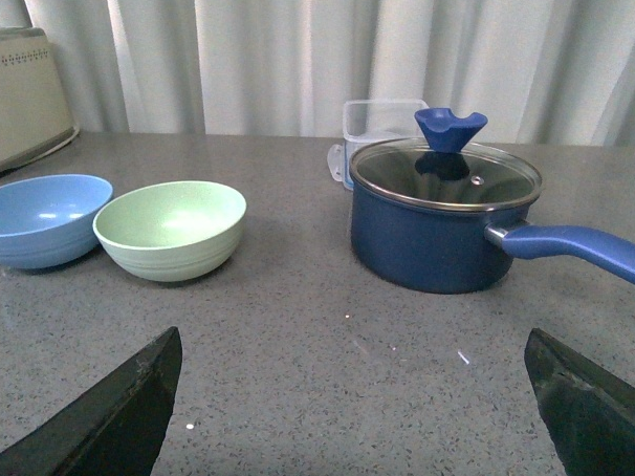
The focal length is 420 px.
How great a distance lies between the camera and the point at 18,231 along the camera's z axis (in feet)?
1.424

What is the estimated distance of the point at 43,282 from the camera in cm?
38.3

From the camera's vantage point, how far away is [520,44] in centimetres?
68.2

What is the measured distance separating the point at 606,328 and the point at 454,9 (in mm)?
555

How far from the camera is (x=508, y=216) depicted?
0.331 metres

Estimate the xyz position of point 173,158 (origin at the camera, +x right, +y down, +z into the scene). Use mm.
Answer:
(-236, -129, 681)

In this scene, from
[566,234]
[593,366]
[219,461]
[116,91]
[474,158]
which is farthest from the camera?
[116,91]

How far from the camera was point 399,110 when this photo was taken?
2.398ft

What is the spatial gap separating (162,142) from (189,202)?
14.46 inches

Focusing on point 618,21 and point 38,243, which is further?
point 618,21

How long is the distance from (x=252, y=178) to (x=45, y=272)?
0.293m

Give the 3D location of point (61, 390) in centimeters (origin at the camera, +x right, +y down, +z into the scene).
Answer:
(-17.5, 10.4, 27.8)

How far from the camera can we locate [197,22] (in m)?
0.698

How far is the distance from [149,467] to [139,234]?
0.369m

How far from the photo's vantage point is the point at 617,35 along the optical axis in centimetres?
67.1

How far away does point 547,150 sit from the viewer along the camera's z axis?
28.81 inches

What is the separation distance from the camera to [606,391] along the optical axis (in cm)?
7.7

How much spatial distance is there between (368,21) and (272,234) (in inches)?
17.68

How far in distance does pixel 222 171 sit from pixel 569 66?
62.3 cm

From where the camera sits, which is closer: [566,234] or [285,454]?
[285,454]

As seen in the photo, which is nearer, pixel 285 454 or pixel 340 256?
pixel 285 454

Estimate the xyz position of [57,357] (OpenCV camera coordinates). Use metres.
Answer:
(-0.194, 0.089, 0.304)

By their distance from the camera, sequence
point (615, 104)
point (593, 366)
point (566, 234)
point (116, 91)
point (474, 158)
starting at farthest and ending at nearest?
point (116, 91)
point (615, 104)
point (474, 158)
point (566, 234)
point (593, 366)
